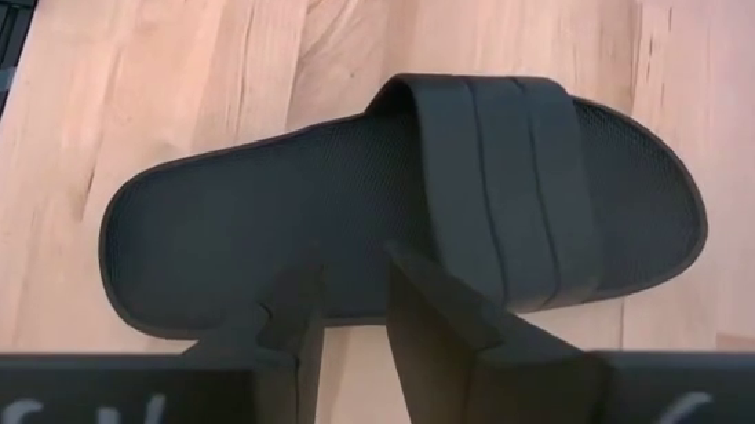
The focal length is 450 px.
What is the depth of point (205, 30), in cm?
24.8
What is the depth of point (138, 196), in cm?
20.1
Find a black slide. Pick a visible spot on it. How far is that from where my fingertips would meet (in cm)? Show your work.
Where the fingertips would meet: at (359, 254), depth: about 10.9 cm
Black slide: at (487, 170), depth: about 17.0 cm
Ahead = object depth - fingertip depth = 17.0 - 10.9 = 6.1 cm
Right of the fingertips: about 5.5 cm
Down from the fingertips: about -2.2 cm
Straight-line distance = sqrt(ahead^2 + right^2 + down^2) = sqrt(6.1^2 + 5.5^2 + (-2.2)^2) = 8.5 cm
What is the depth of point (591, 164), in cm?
20.5
